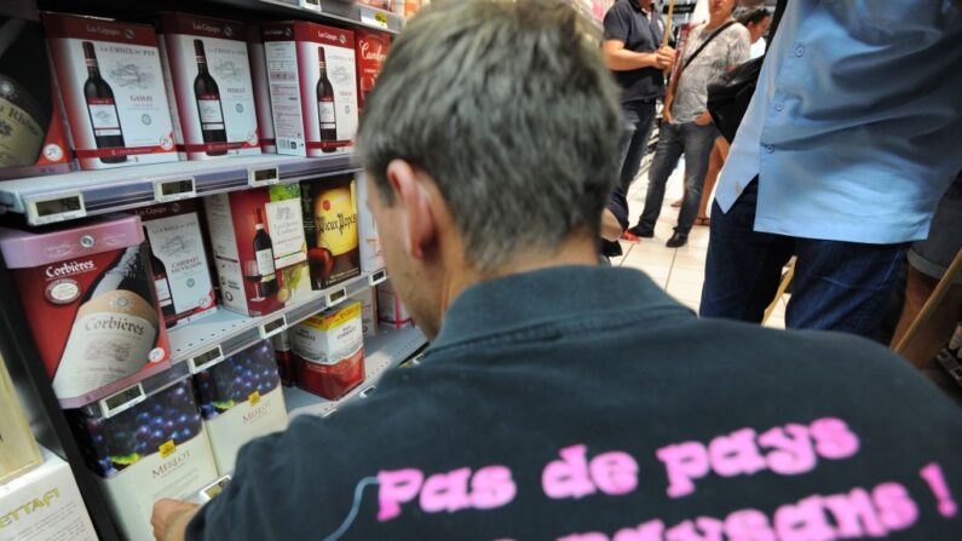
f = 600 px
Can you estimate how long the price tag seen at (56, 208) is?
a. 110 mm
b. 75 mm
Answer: b. 75 mm
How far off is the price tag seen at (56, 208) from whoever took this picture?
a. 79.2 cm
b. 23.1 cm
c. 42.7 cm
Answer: a. 79.2 cm
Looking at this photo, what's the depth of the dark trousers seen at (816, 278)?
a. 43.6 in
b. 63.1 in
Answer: a. 43.6 in
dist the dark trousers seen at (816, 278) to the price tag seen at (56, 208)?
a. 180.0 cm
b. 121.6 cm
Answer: b. 121.6 cm
